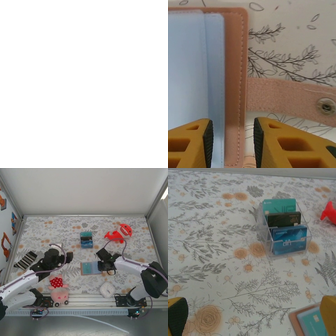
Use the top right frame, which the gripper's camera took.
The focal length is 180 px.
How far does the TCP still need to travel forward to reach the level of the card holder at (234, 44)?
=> 3.1 centimetres.
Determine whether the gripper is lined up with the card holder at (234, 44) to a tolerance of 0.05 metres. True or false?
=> True.
